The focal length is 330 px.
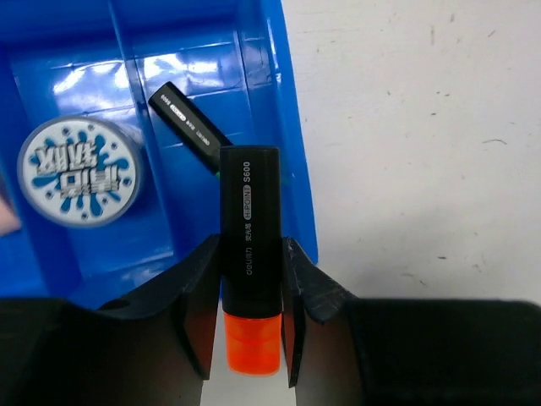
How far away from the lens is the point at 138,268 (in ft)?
0.880

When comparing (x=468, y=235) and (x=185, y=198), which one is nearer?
(x=185, y=198)

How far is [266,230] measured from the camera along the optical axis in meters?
0.136

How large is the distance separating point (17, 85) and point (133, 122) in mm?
79

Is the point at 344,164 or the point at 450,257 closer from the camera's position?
the point at 344,164

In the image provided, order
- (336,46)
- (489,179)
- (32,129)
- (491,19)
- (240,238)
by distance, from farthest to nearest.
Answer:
(489,179) → (491,19) → (336,46) → (32,129) → (240,238)

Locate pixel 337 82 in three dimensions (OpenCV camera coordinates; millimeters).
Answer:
(63, -106, 284)

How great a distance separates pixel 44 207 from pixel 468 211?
1.216 feet

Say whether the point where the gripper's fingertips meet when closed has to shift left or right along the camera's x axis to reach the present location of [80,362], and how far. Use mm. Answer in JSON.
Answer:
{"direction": "left", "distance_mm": 19}

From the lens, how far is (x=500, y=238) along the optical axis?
0.358 m

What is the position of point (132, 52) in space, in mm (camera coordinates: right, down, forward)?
(-94, -110, 234)

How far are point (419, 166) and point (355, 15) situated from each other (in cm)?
14.8

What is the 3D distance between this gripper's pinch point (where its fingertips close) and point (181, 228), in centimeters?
14.1

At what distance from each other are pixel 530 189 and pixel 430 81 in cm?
17.2

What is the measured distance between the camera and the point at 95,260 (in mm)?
265

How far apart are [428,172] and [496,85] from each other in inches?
4.19

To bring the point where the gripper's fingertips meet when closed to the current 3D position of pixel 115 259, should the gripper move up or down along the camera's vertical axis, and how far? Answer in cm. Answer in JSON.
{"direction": "down", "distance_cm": 2.6}

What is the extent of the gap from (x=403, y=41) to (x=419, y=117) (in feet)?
0.227

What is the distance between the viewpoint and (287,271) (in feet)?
0.368

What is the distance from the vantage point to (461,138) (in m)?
0.322

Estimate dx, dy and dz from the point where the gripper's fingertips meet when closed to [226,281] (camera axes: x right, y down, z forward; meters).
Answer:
(-0.011, 0.015, -0.008)

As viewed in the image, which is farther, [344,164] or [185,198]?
[344,164]

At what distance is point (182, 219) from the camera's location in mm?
274

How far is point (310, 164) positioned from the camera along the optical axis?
294 mm

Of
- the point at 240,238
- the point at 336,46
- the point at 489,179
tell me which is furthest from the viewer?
the point at 489,179

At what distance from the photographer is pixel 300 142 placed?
20.3 centimetres

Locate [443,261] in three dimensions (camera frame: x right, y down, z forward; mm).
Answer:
(189, 59, 347)
